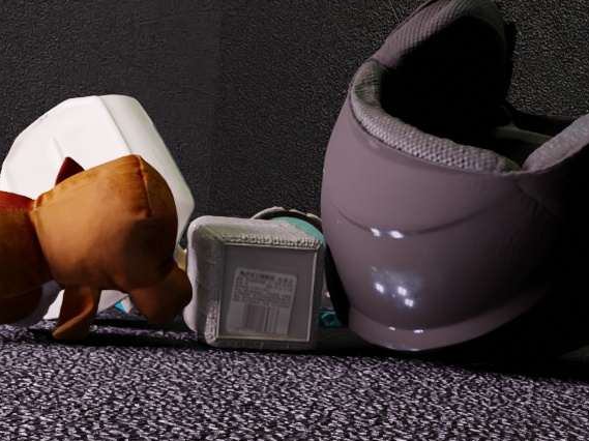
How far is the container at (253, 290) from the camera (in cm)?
69.0
